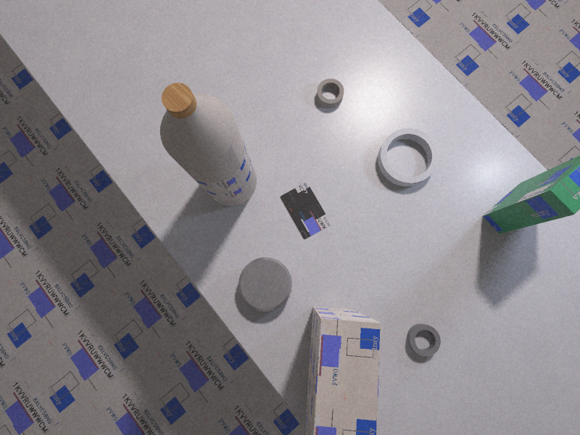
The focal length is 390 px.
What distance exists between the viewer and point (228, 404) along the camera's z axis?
128.3 centimetres

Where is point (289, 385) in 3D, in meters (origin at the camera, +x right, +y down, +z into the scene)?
(-0.001, 0.267, 0.626)

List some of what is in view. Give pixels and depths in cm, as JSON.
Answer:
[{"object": "bottle", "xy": [207, 144], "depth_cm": 43.0}, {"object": "can", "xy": [264, 284], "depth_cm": 62.0}, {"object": "box", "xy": [343, 373], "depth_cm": 40.9}]

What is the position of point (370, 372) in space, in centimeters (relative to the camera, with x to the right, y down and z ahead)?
(8.4, 16.1, 40.9)

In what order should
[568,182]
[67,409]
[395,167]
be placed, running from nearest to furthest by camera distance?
[568,182] < [395,167] < [67,409]

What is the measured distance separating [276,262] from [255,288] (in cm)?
5.2

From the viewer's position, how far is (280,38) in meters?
0.730

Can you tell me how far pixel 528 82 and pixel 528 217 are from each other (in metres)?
1.152

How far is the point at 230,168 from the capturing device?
0.501m

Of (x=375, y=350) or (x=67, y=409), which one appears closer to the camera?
(x=375, y=350)

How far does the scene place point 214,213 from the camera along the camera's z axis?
0.677m

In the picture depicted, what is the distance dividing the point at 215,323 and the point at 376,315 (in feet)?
2.673

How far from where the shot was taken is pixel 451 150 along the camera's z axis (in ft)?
2.251

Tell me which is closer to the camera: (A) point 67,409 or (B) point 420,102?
(B) point 420,102

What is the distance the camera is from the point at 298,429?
1266 millimetres

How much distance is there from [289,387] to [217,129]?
42.3cm

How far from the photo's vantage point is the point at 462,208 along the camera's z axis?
668 millimetres

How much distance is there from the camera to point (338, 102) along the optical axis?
69.4cm
